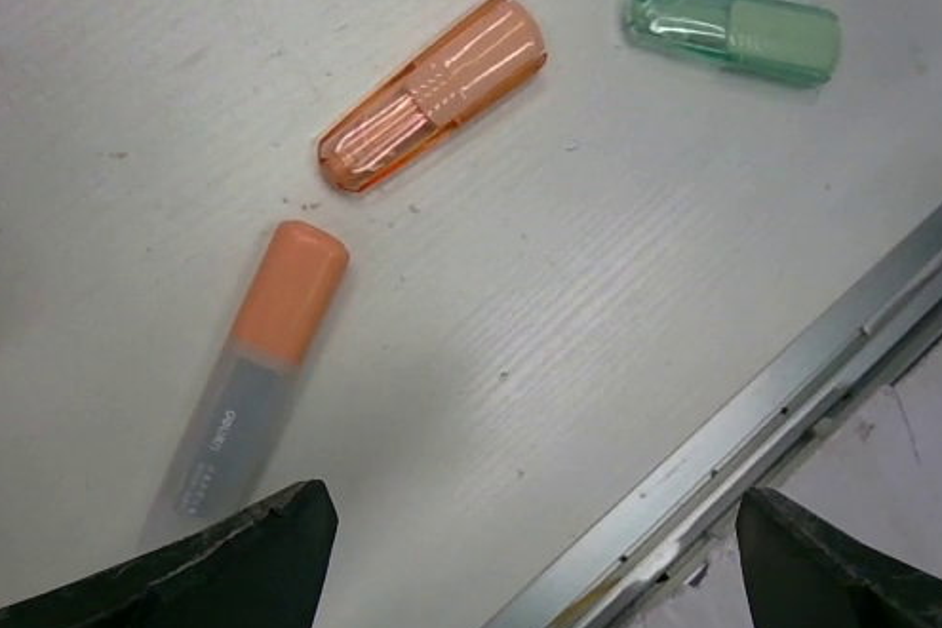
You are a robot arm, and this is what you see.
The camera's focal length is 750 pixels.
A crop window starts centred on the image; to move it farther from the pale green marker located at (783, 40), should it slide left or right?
left
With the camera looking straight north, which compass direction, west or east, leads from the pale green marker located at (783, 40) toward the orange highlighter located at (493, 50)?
west
